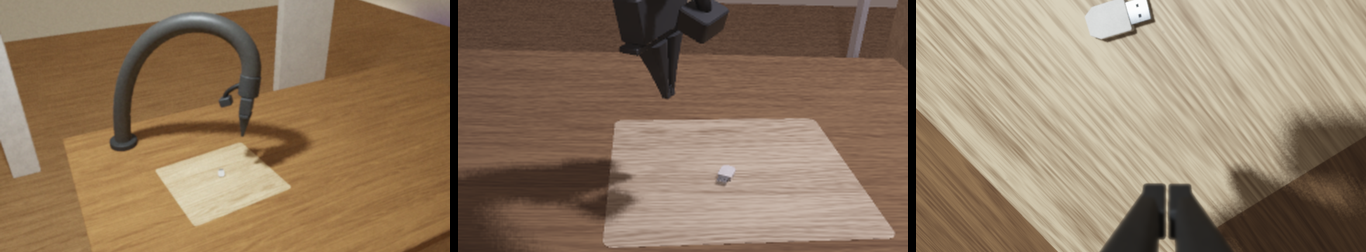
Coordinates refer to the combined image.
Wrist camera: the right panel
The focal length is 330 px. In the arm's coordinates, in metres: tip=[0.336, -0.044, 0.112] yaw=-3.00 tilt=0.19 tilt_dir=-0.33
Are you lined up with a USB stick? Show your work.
USB stick: at (1116, 17)
Spot straight below the gripper: (1197, 112)
Gap right in the image: about -0.047 m
Gap up in the image: about 0.054 m
Image right, in the arm's axes = (cos(yaw), sin(yaw)) = (cos(-3.00), sin(-3.00)) = (-0.990, -0.141)
Image up, in the arm's axes = (-sin(yaw), cos(yaw)) = (0.141, -0.990)
Move = gap right * image right + gap up * image up = -0.047 * (-0.990, -0.141) + 0.054 * (0.141, -0.990) = (0.054, -0.047) m
Goal = tip + move = (0.336, -0.044) + (0.054, -0.047) = (0.390, -0.091) m
Length of the move = sqrt(0.054^2 + (-0.047)^2) = 0.072 m
Lined up (within 0.02 m)? 0.072 >= 0.02, so no
